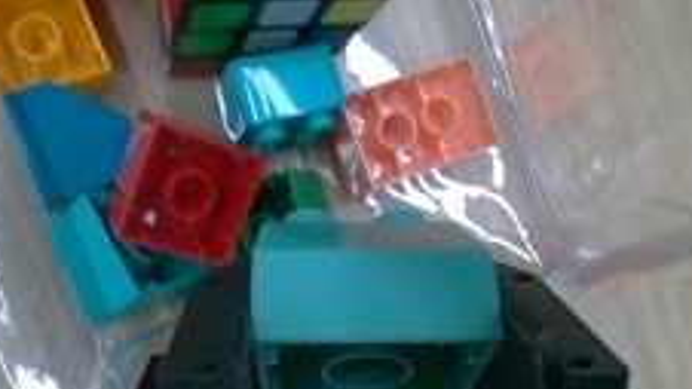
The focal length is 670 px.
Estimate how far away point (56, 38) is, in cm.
18.7
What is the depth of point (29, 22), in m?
0.185
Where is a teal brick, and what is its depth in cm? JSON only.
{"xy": [372, 313], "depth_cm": 8.1}
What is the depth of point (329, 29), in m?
0.190
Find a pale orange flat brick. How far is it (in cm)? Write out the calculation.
Position in the image: (421, 127)
Endpoints: (392, 83), (422, 170)
Size in the image = √((422 - 392)² + (170 - 83)²) = 92 px
Actual size ≈ 2.9 cm
Distance = focal length · actual size / size in the image = 670 · 2.9 / 92 = 21.1 cm
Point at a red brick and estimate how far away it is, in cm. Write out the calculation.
Position in the image: (185, 191)
Endpoints: (122, 173), (249, 216)
Size in the image = √((249 - 122)² + (216 - 173)²) = 134 px
Actual size ≈ 3.5 cm
Distance = focal length · actual size / size in the image = 670 · 3.5 / 134 = 17.5 cm
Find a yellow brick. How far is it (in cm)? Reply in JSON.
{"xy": [38, 38], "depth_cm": 18.6}
